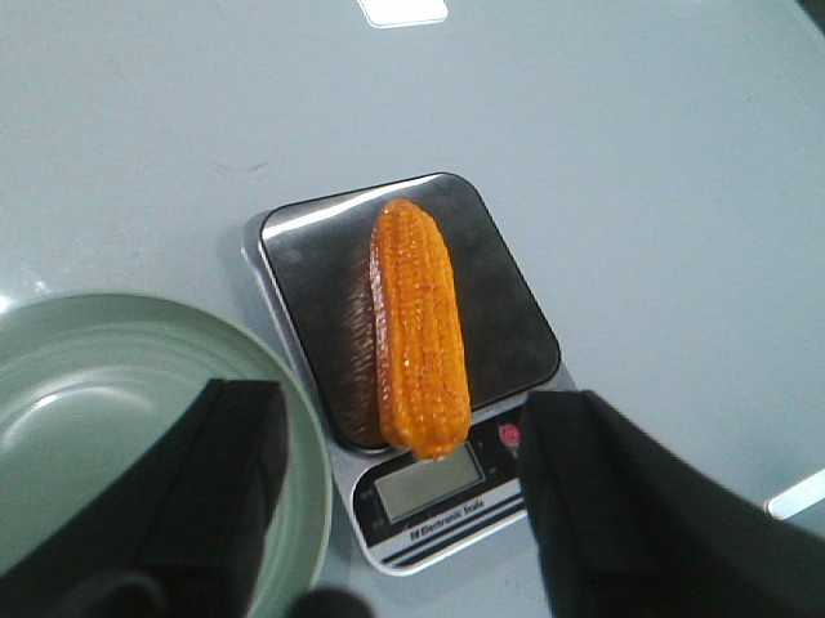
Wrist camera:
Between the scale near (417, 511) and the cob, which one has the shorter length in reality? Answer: cob
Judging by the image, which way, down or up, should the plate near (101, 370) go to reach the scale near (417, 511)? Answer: down
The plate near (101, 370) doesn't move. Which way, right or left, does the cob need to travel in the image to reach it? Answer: left
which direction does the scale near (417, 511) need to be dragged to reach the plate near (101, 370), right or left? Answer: left
